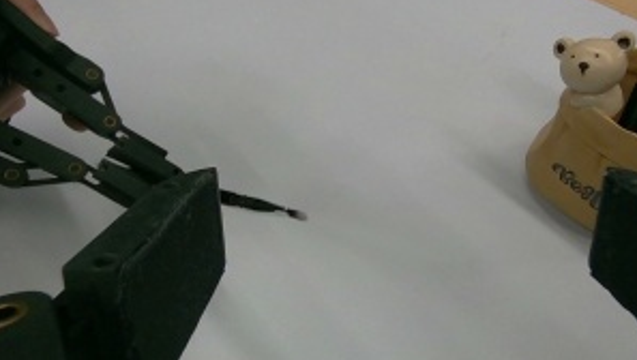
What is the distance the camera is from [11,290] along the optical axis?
0.273 meters

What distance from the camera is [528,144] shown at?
292 mm

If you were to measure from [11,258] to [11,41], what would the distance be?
0.141 meters

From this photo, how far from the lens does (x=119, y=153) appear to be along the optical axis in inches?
8.66

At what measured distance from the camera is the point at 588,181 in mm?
222

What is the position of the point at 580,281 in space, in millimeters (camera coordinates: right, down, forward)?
(137, 53, 232)

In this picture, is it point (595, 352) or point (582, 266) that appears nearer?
point (595, 352)

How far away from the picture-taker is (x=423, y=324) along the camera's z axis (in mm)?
231

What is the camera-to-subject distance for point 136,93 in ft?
1.203

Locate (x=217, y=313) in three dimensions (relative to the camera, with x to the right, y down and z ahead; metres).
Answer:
(-0.051, 0.069, 0.249)

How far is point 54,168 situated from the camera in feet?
0.683

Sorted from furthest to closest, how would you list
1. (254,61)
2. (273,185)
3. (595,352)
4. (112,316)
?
(254,61)
(273,185)
(595,352)
(112,316)

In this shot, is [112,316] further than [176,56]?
No

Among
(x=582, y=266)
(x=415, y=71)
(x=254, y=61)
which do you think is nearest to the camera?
(x=582, y=266)

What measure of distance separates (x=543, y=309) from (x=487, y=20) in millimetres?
254

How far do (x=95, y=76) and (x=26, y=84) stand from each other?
0.026 m

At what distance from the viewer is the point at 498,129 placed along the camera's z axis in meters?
0.303

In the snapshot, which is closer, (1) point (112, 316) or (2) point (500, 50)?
(1) point (112, 316)

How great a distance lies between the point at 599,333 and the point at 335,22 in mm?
306

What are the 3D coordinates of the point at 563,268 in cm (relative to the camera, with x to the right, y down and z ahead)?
(13.1, 4.8, 23.8)

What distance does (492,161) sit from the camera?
11.30 inches

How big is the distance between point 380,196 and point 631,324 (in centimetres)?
14.6

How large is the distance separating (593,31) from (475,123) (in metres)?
0.150
